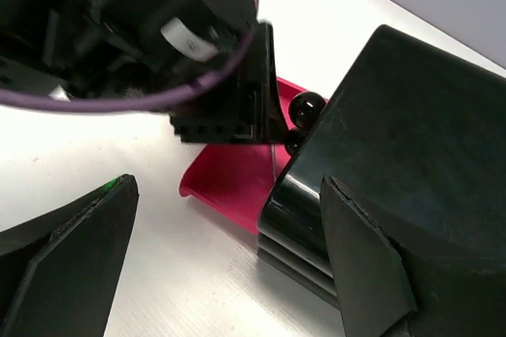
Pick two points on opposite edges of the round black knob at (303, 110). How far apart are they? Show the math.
True size: about 2.8 cm
Edge pixels: (295, 124), (314, 93)
Apparent size = sqrt((314 - 295)^2 + (124 - 93)^2) = 36 px
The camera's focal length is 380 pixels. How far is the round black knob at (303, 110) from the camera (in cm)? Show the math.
Distance = focal length * true size / apparent size = 380 * 2.8 / 36 = 29.6 cm
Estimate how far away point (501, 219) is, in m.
0.225
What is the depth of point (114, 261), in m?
0.123
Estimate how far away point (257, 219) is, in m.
0.252
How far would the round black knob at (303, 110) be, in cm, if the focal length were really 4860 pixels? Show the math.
Distance = focal length * true size / apparent size = 4860 * 2.8 / 36 = 378.0 cm
